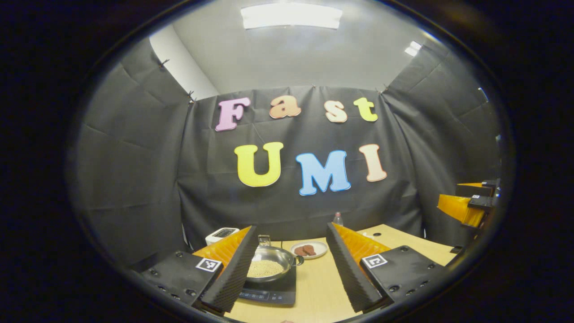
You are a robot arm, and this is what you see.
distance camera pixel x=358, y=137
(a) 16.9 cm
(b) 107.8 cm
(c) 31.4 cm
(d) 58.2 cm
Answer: (b) 107.8 cm
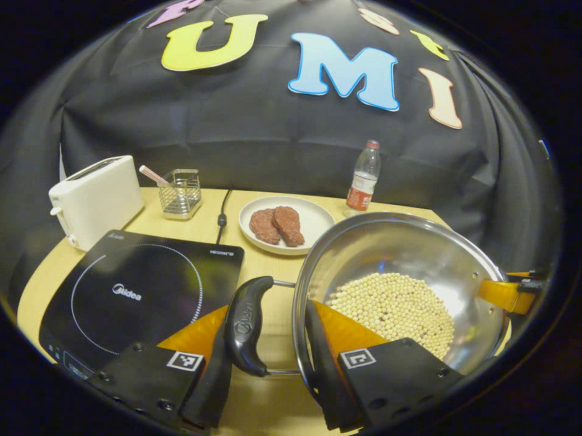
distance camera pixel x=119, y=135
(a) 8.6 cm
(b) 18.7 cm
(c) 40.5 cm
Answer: (c) 40.5 cm
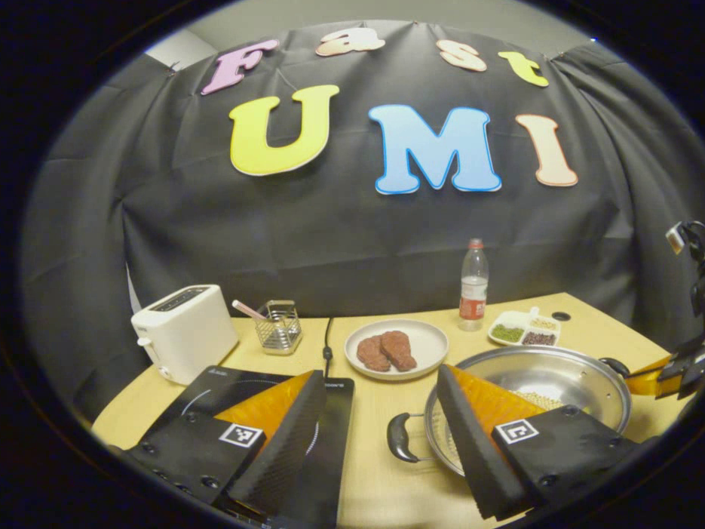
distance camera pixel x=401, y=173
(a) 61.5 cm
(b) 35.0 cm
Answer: (a) 61.5 cm
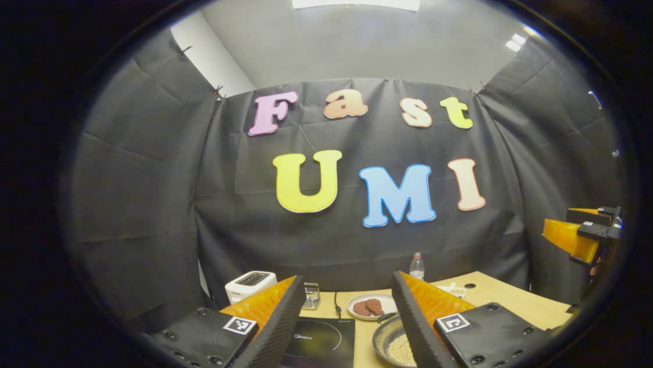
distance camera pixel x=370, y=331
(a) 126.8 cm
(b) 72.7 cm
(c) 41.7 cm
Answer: (c) 41.7 cm
